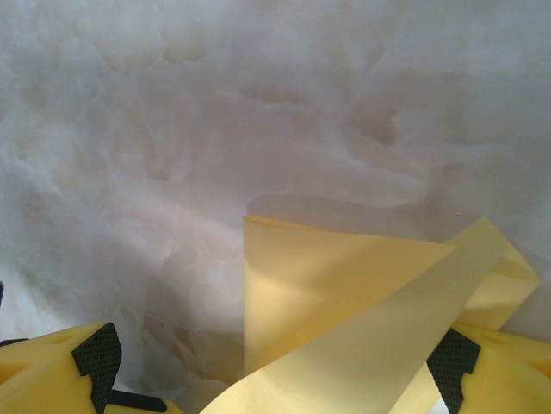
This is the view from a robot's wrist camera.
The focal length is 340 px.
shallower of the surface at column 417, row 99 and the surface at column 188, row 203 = surface at column 417, row 99
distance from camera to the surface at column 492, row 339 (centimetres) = 7.8
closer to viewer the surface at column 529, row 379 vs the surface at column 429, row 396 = surface at column 529, row 379
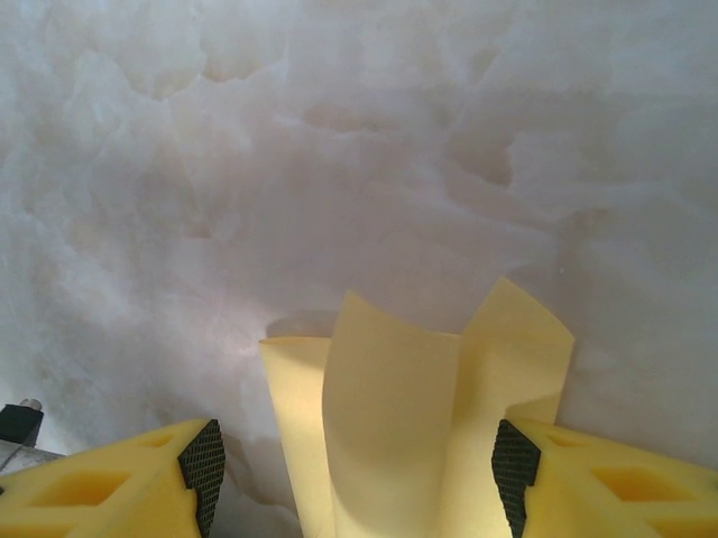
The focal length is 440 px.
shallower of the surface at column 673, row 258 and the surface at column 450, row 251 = surface at column 673, row 258
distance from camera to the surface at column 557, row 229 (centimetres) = 8.0
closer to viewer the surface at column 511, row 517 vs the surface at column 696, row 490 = surface at column 696, row 490
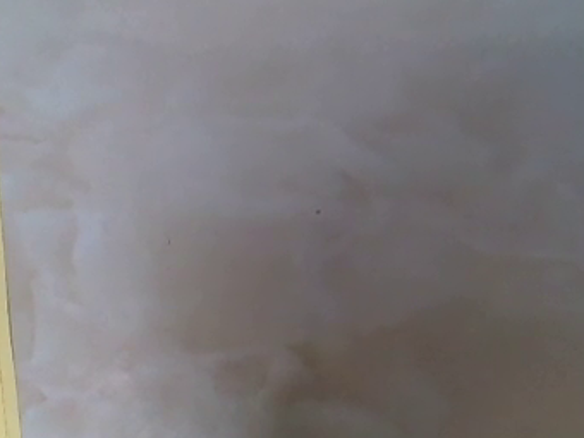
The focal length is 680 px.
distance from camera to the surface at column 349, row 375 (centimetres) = 9.7
